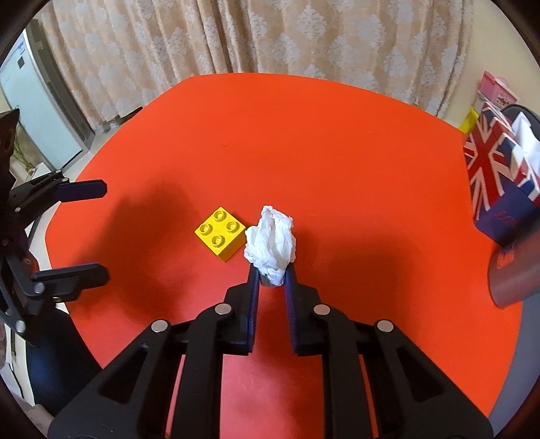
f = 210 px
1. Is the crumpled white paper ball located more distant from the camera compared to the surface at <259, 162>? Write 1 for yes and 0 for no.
0
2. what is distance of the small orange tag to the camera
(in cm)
I don't see the small orange tag anywhere in the frame.
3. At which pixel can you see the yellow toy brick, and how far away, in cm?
<221, 233>, 15.8 cm
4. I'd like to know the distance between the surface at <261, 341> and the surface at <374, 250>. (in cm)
11.4 cm
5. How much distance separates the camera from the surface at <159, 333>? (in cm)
6.1 cm
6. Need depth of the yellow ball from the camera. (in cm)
I can't see the yellow ball here.
